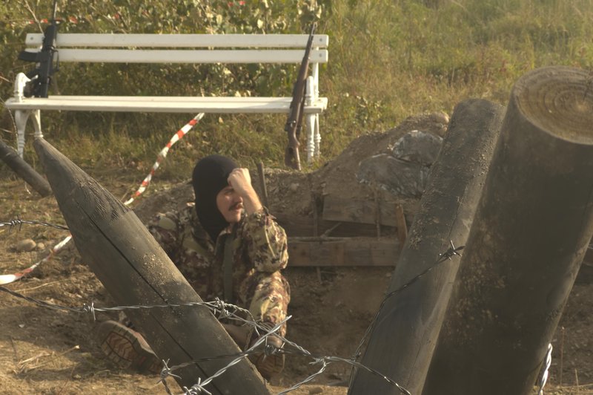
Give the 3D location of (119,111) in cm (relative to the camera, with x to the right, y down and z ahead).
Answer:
(-174, -84, 855)

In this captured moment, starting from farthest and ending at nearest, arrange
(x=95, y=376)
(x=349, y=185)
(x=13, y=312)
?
1. (x=349, y=185)
2. (x=13, y=312)
3. (x=95, y=376)

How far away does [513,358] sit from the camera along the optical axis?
2.36 metres

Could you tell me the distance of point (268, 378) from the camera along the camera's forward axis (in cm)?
446

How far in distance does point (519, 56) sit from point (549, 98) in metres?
8.43

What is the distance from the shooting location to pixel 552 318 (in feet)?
7.64

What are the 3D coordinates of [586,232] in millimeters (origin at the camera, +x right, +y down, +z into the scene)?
(732, 87, 2193)

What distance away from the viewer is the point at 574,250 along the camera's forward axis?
2.21 metres

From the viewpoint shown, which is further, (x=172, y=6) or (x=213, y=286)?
(x=172, y=6)

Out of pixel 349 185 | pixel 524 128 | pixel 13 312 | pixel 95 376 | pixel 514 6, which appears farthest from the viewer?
pixel 514 6

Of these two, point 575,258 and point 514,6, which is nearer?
point 575,258

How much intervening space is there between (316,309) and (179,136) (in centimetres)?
301

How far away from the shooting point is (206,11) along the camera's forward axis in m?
9.02

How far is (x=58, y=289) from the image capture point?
17.3 ft

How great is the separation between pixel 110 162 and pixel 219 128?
43.1 inches

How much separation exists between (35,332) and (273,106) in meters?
3.65

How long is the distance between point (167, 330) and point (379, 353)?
623mm

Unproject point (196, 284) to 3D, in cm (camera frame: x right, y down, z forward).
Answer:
(-56, 49, 488)

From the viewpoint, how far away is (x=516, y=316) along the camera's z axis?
229 cm

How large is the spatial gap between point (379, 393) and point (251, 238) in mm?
2259

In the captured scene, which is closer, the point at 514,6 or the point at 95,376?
the point at 95,376

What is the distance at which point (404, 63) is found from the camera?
33.1 ft

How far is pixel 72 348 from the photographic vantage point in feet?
14.4
